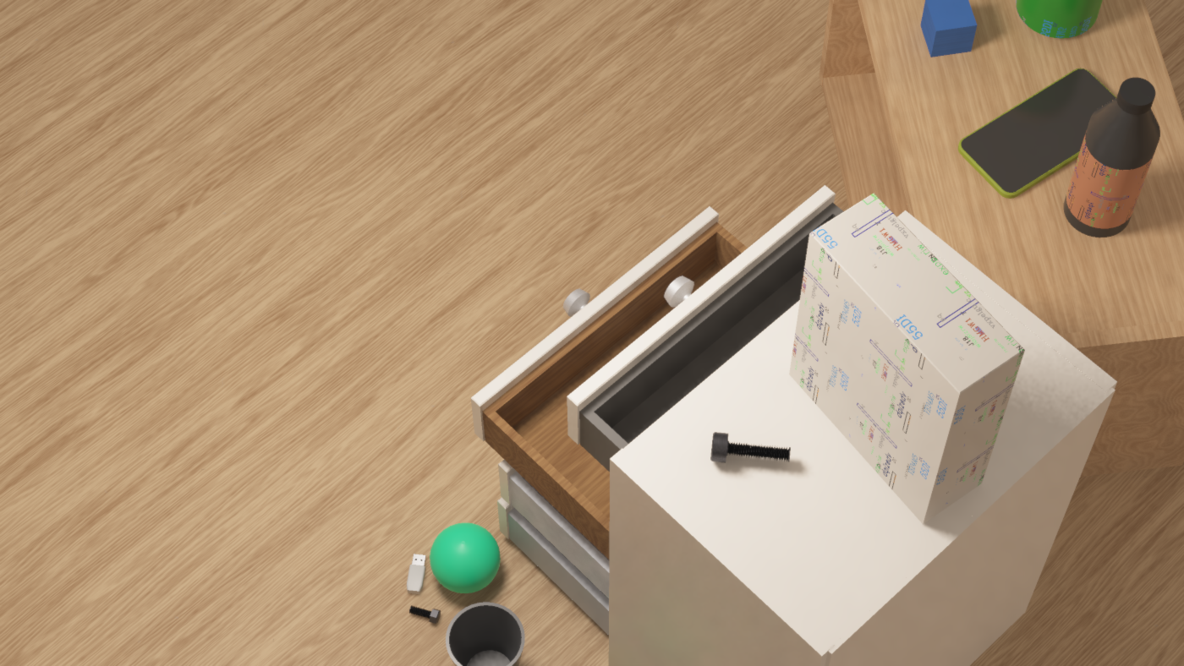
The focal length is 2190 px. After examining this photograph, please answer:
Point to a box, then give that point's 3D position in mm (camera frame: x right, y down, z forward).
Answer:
(901,357), at (216, 17, 1527)

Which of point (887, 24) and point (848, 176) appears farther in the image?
point (848, 176)

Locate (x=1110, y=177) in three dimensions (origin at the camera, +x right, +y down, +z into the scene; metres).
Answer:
(0.451, -0.136, 1.906)

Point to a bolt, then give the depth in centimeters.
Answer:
[742,450], 166.7 centimeters

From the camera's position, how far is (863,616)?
1.612 meters

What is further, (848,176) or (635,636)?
(848,176)

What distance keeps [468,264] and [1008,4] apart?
0.607 m

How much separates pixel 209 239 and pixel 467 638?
55.0 centimetres

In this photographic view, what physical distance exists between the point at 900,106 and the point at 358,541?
2.177 feet

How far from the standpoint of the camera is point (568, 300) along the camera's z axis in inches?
78.51

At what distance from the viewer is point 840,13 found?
2293 millimetres

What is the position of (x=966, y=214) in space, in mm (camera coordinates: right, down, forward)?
(341, -108, 1999)

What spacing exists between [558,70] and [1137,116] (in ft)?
2.468

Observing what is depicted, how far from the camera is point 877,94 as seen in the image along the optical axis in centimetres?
237.2

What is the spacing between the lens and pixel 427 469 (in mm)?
2156

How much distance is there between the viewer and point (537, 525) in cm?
200.6

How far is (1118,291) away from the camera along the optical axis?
6.414 feet

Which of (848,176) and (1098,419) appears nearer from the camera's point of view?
(1098,419)

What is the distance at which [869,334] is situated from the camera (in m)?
1.551
